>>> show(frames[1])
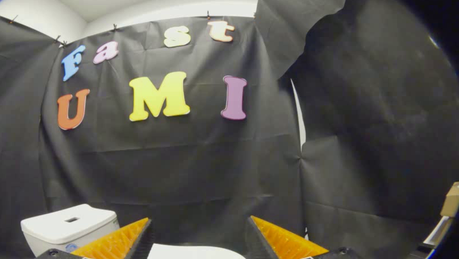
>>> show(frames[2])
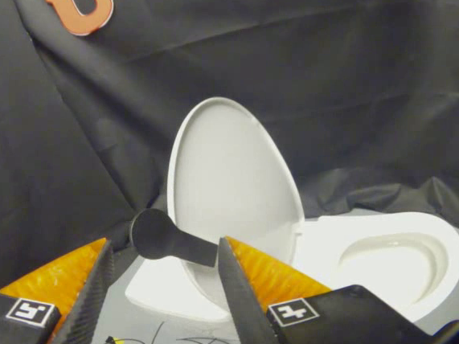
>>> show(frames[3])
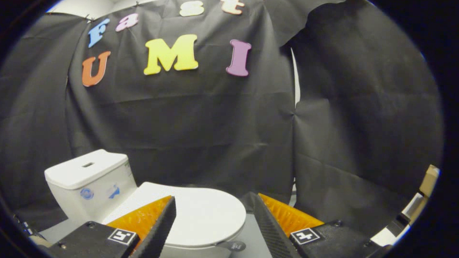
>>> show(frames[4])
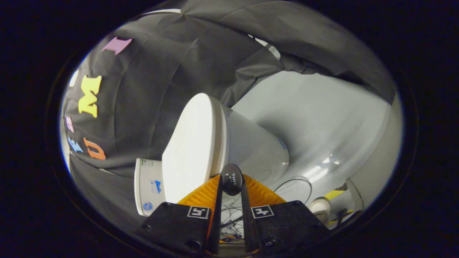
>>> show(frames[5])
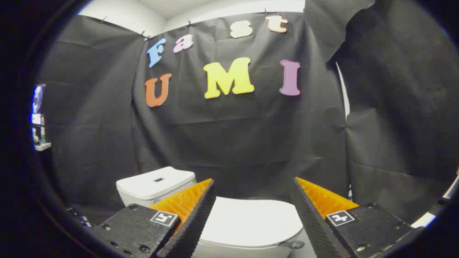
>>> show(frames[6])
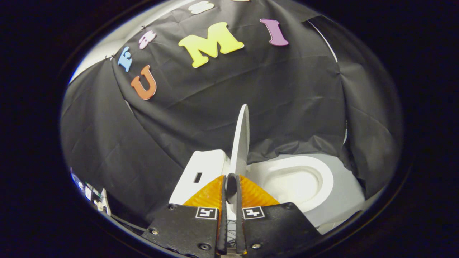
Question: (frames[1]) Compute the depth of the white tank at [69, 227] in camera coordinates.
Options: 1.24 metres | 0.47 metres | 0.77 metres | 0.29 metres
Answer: 0.29 metres

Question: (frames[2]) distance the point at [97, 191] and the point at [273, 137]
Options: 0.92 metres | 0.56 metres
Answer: 0.92 metres

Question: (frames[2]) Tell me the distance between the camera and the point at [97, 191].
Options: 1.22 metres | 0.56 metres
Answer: 1.22 metres

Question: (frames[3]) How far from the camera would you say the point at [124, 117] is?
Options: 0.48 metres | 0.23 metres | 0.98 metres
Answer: 0.98 metres

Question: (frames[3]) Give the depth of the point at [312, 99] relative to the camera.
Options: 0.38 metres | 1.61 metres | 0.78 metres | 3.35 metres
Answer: 0.78 metres

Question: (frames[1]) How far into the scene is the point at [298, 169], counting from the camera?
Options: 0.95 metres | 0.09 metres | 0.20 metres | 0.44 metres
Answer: 0.95 metres

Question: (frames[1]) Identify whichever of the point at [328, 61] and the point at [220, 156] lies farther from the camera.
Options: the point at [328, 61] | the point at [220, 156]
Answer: the point at [220, 156]

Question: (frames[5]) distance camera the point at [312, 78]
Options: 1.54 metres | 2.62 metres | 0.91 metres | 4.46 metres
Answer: 0.91 metres

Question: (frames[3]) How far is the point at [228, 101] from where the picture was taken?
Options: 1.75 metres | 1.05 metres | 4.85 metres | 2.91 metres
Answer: 1.05 metres

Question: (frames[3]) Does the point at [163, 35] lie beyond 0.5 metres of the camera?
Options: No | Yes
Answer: Yes

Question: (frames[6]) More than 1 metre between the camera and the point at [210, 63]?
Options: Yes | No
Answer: No

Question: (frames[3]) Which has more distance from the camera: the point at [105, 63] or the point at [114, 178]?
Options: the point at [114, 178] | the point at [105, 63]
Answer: the point at [105, 63]

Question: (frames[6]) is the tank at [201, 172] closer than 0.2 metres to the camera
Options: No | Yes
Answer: No

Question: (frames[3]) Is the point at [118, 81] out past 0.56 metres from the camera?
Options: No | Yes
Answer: Yes

